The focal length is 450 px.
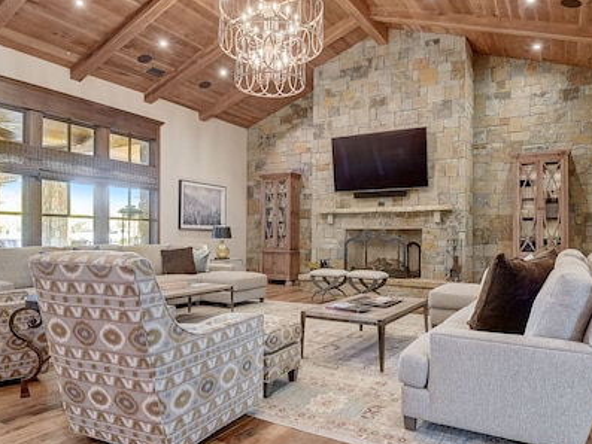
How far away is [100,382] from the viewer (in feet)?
6.41

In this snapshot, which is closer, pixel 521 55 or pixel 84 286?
pixel 84 286

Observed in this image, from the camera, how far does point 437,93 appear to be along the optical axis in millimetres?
7254

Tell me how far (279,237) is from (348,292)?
6.67ft

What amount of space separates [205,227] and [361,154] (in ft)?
10.7

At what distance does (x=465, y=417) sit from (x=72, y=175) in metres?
6.20

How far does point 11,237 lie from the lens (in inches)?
232

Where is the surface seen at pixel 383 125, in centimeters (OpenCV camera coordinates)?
(148, -160, 769)

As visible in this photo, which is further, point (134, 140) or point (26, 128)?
point (134, 140)

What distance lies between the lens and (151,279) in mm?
1771

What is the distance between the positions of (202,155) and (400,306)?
609 centimetres

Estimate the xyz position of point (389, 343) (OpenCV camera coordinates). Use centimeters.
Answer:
(86, 111, 406)

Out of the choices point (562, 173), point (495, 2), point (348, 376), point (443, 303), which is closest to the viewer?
point (348, 376)

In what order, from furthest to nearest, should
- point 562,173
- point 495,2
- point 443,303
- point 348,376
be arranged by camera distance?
point 562,173 > point 495,2 > point 443,303 > point 348,376

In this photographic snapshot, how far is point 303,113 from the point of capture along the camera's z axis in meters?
9.41

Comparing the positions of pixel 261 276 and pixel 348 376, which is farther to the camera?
pixel 261 276

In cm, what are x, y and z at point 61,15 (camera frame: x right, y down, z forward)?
(-280, -246, 560)

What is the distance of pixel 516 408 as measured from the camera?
1.95 m

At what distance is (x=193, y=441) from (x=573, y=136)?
22.9 feet

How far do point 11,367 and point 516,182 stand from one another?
6.54 m

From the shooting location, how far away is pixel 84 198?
6.81m

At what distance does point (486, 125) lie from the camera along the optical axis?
740 centimetres

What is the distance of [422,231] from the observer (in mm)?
7312
